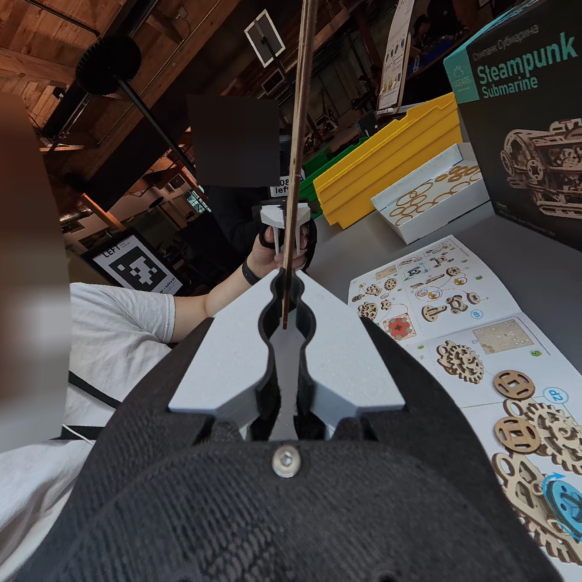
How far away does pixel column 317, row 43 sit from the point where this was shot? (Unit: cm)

497.6 cm.

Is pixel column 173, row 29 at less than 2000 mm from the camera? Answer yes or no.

no

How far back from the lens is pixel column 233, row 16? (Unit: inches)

It's 149.1 in away.

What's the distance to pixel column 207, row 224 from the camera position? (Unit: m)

About 1.525 m from the camera.

